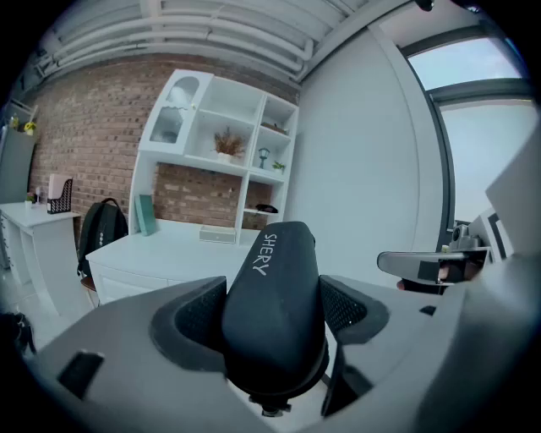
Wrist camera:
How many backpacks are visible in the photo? There is one backpack visible.
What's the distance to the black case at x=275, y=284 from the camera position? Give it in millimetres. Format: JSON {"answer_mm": 72}
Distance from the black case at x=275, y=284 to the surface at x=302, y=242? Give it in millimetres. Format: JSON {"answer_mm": 43}
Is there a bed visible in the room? No, there is no bed visible in the room.
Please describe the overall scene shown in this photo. The photo presents a wide-angle view of a bright room with a brick wall, a white wall and a large window. White furniture, including a desk and a shelving unit with small decorative items, stands along the walls. Part of a black and grey gripper occupies the foreground.
